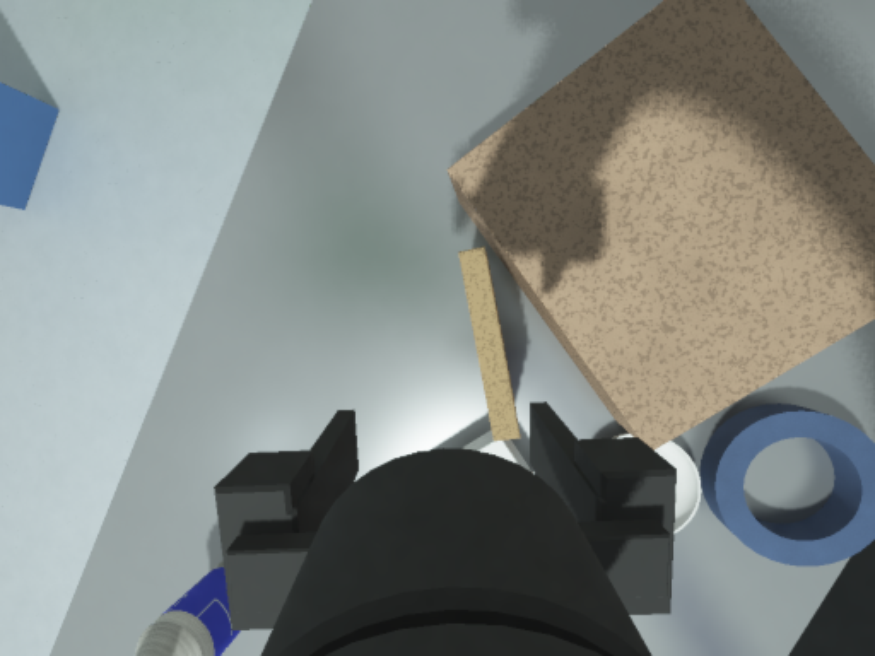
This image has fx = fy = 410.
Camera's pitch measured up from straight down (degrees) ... 9
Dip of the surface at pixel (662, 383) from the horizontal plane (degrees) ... 0
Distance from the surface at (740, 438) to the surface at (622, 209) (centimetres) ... 19
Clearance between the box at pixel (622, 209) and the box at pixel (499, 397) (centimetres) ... 1
